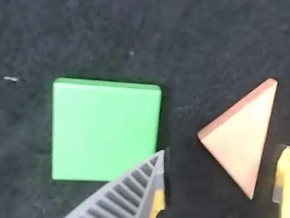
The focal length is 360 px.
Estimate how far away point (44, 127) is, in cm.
12.9
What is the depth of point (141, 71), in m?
0.128
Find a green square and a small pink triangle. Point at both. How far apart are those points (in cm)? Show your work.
Green square: at (106, 129), depth ≈ 12.9 cm
Small pink triangle: at (244, 134), depth ≈ 13.9 cm
Gap across the image ≈ 5.1 cm
Depth gap = 13.9 - 12.9 = 1.0 cm
Total distance = √(gap across the image² + depth gap²) = √(5.1² + 1.0²) = 5.2 cm
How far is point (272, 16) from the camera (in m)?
0.127
